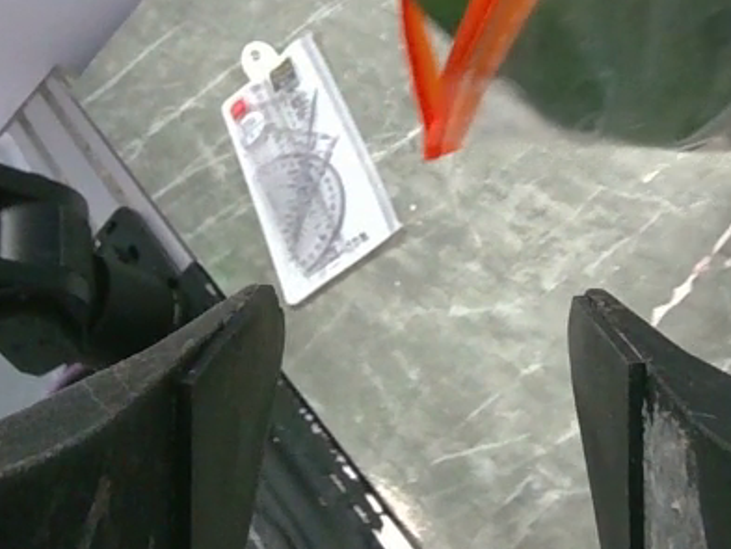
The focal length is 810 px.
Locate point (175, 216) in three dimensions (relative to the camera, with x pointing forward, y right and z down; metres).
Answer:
(0.560, -0.126, -0.040)

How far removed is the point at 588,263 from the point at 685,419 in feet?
1.032

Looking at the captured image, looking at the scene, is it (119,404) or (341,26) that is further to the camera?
(341,26)

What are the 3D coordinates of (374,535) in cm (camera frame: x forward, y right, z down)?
(40.5, 0.6, 12.6)

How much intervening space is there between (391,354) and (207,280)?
5.94 inches

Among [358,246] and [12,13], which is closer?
[358,246]

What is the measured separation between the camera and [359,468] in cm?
42.1

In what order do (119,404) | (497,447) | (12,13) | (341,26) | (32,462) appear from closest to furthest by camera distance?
(32,462), (119,404), (497,447), (341,26), (12,13)

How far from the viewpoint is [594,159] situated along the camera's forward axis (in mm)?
399

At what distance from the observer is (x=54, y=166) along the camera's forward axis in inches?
25.64

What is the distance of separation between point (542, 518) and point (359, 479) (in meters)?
0.101

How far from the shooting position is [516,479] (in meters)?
0.374

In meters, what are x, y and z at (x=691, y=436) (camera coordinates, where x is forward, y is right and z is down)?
(0.076, 0.032, 0.016)

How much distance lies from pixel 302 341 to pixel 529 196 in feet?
0.501

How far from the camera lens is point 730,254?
0.349m

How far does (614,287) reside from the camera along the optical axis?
374 mm

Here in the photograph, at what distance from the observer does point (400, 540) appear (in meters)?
0.397

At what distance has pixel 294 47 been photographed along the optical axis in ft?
1.782

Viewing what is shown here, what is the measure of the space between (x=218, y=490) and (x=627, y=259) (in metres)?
0.300

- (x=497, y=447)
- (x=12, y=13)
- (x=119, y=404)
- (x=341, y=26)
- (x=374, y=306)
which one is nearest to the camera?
(x=119, y=404)

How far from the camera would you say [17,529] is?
0.215ft

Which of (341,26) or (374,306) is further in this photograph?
(341,26)

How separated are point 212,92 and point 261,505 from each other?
0.953ft
